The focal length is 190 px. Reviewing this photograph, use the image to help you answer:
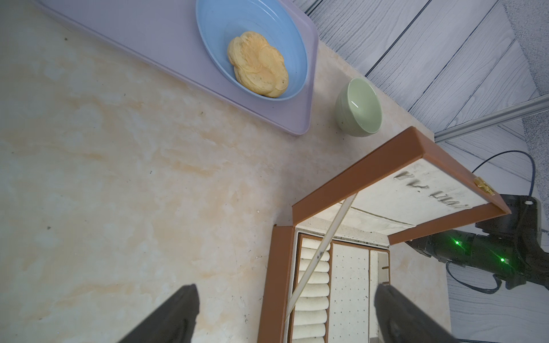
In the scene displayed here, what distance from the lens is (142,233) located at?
214mm

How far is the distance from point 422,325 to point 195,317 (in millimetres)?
93

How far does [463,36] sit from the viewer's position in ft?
1.386

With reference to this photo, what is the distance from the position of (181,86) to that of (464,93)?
0.733m

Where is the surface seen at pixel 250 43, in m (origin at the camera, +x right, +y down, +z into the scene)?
(-0.042, -0.187, 0.282)

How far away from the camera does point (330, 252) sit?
10.98 inches

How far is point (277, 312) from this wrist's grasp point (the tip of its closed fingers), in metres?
0.177

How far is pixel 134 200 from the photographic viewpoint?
21.5 cm

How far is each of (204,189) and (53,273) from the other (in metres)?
0.151

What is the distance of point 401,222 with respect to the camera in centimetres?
30.9

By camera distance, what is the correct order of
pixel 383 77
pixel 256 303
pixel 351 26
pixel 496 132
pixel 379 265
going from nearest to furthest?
pixel 256 303, pixel 379 265, pixel 351 26, pixel 383 77, pixel 496 132

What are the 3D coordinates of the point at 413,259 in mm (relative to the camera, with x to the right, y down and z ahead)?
(361, 202, 517)

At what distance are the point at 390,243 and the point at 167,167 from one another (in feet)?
1.269

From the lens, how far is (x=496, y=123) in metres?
0.606

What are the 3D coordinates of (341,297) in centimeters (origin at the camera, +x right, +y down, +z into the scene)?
(8.8, 15.8, 27.5)

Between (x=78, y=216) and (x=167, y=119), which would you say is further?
(x=167, y=119)

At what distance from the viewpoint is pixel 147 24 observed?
0.805 feet

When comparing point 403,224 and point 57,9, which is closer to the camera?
point 57,9

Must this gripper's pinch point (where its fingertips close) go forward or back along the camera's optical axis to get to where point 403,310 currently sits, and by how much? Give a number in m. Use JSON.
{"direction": "back", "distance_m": 0.023}

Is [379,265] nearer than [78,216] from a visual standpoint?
No

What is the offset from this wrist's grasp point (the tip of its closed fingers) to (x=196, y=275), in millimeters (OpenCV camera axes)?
(-103, 60, 141)

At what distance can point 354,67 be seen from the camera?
510mm

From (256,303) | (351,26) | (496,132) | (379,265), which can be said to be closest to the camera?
(256,303)

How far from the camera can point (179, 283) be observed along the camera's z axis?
22.6 centimetres

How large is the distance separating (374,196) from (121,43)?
1.131 ft

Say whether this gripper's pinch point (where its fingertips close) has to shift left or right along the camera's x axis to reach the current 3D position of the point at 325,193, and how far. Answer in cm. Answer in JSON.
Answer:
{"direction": "right", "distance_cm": 5.1}

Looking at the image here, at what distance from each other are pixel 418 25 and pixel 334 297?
21.01 inches
